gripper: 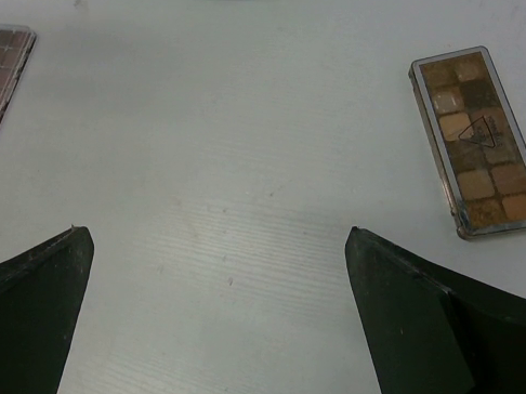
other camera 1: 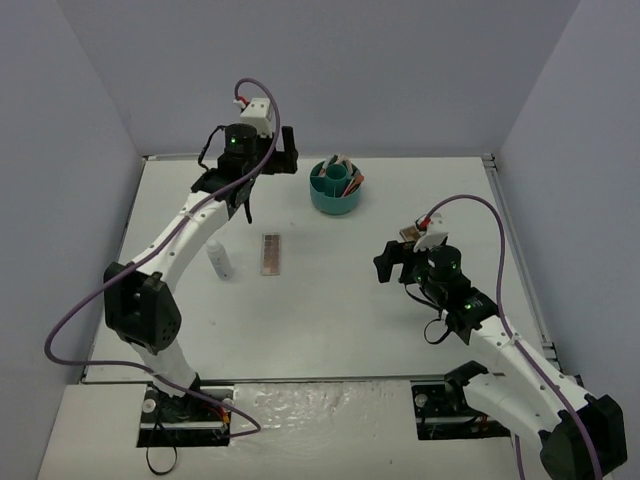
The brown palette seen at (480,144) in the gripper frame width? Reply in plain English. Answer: Edge to edge, the brown palette seen at (480,144) in the gripper frame spans 5.6 centimetres.
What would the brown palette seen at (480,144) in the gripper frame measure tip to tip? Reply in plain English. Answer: The estimate for the length of the brown palette seen at (480,144) in the gripper frame is 12.8 centimetres.
